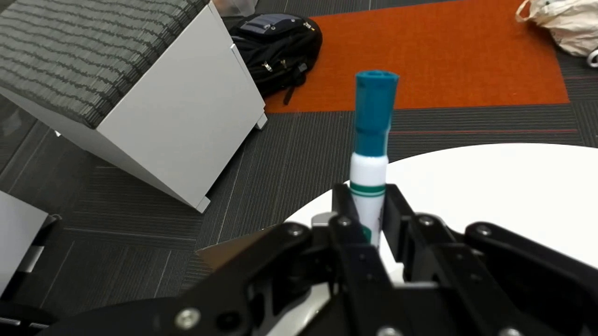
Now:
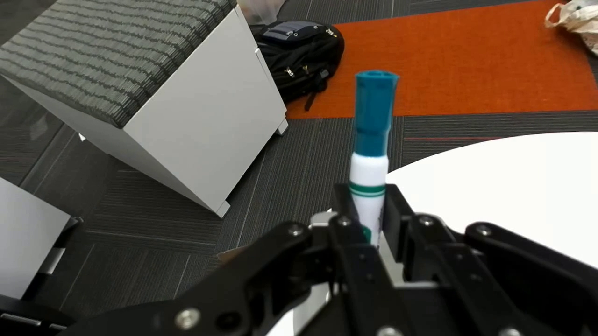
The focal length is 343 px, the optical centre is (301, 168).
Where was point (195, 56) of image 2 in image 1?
[169, 54]
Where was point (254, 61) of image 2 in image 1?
[230, 57]
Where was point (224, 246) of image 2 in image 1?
[204, 241]
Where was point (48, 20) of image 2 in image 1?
[15, 15]
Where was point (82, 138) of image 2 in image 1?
[57, 134]
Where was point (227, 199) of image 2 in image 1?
[207, 195]
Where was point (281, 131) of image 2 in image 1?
[260, 126]
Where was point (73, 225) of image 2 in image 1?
[51, 222]
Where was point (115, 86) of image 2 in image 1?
[87, 85]
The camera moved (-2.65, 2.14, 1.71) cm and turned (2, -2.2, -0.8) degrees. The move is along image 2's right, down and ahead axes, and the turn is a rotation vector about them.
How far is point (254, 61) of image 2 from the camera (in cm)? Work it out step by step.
Same point in image 1: (230, 57)
Lens distortion: small
With the camera's turn undone = (230, 57) rotated by (-2, 2.2, 0.8) degrees = (246, 70)
Parallax in y = 70 − 61 = 9 px, too small to triangulate
Depth by eye ≈ 103.2 cm
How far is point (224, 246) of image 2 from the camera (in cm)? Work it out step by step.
Same point in image 1: (204, 241)
Lens distortion: small
With the camera's turn undone = (204, 241) rotated by (-2, 2.2, 0.8) degrees = (216, 252)
Parallax in x = 216 − 224 = -8 px, too small to triangulate
Depth by eye ≈ 108.2 cm
